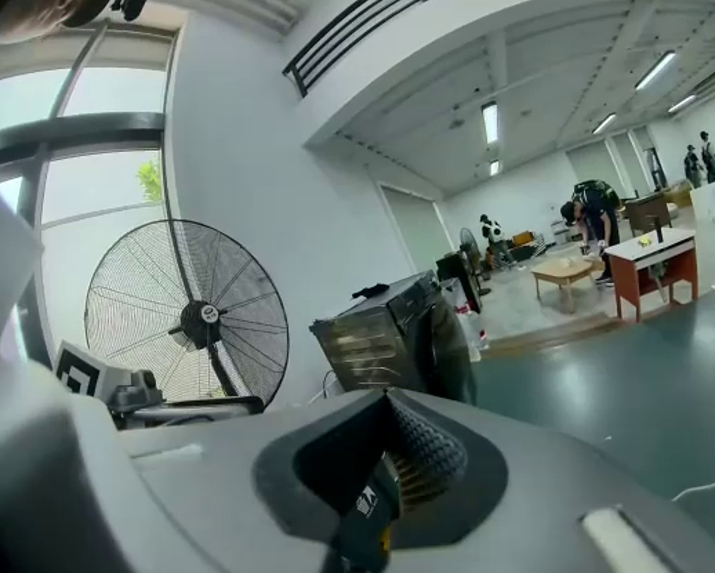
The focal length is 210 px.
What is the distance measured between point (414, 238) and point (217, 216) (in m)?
3.184

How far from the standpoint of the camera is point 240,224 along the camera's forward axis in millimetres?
1240

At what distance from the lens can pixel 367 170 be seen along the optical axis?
275.0 centimetres

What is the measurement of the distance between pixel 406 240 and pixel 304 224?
2.108 metres

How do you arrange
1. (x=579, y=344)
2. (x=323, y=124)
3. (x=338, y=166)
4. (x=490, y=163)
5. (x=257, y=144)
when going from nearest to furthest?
(x=579, y=344), (x=257, y=144), (x=323, y=124), (x=338, y=166), (x=490, y=163)

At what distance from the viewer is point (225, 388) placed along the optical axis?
0.730 meters

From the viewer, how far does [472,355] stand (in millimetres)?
1529

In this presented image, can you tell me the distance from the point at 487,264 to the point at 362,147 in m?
4.948

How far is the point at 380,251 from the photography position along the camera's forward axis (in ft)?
7.721

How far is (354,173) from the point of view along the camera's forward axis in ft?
8.015

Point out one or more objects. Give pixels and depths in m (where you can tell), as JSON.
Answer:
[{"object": "dark metal cabinet", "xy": [388, 337], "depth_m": 0.769}, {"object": "large standing fan", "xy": [188, 316]}]

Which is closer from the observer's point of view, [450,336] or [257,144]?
[450,336]

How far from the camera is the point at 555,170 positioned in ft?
12.333

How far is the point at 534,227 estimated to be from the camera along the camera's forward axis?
4453 millimetres

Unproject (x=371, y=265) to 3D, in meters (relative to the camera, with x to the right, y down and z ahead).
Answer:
(0.147, -0.215, 2.156)

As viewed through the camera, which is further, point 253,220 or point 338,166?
point 338,166

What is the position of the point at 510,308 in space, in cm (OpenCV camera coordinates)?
(224.0, 32.7, 260.1)

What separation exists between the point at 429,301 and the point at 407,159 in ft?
11.149
